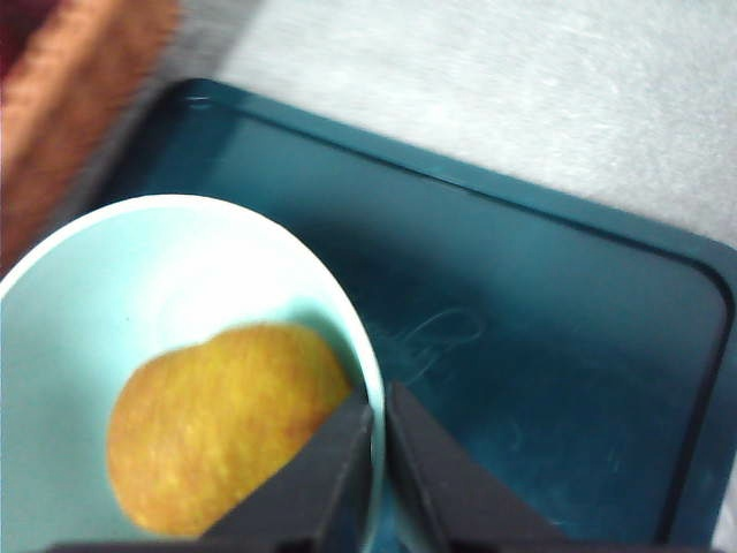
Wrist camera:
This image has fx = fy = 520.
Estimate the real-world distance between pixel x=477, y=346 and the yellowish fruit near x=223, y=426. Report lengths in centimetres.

10.0 cm

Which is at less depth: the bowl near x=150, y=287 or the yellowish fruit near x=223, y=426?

The yellowish fruit

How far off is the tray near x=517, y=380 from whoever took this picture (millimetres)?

187 mm

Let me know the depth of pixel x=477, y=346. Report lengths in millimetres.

192 mm

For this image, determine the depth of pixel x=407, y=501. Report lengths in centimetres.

9.4 cm

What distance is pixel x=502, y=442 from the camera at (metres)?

0.181 m

